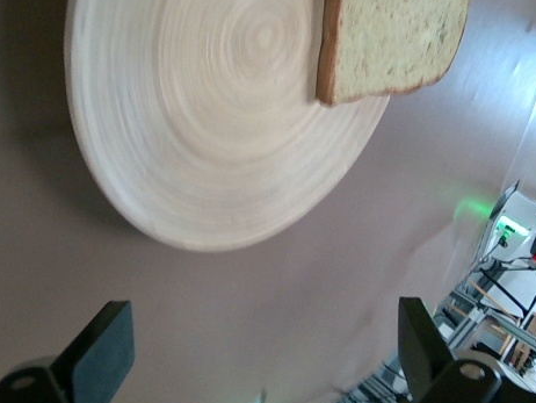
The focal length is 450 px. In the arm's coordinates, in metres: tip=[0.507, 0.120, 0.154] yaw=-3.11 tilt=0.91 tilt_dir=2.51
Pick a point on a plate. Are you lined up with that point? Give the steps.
Plate: at (208, 141)
Going straight down, the gripper lands at: (110, 168)
Error right in the image ≈ 0.076 m
Error up in the image ≈ -0.032 m (measured parallel to the ground, though from here the point appears above the landing spot)
Image right, in the arm's axes = (cos(yaw), sin(yaw)) = (cos(-3.11), sin(-3.11)) = (-1.000, -0.032)
Image up, in the arm's axes = (-sin(yaw), cos(yaw)) = (0.032, -1.000)
Move = error right × image right + error up × image up = 0.076 × (-1.000, -0.032) + (-0.032) × (0.032, -1.000) = (-0.077, 0.030) m
Goal = tip + move = (0.507, 0.120) + (-0.077, 0.030) = (0.430, 0.150) m
Length of the move = √((-0.077)² + 0.030²) = 0.083 m
Lined up (within 0.02 m)? 0.083 ≥ 0.02, so no
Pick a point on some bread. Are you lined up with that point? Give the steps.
Bread: at (393, 16)
Going straight down, the gripper lands at: (110, 168)
Error right in the image ≈ 0.249 m
Error up in the image ≈ 0.017 m
Image right, in the arm's axes = (cos(yaw), sin(yaw)) = (cos(-3.11), sin(-3.11)) = (-1.000, -0.032)
Image up, in the arm's axes = (-sin(yaw), cos(yaw)) = (0.032, -1.000)
Move = error right × image right + error up × image up = 0.249 × (-1.000, -0.032) + 0.017 × (0.032, -1.000) = (-0.248, -0.025) m
Goal = tip + move = (0.507, 0.120) + (-0.248, -0.025) = (0.259, 0.095) m
Length of the move = √((-0.248)² + (-0.025)²) = 0.249 m
Lined up (within 0.02 m)? 0.249 ≥ 0.02, so no
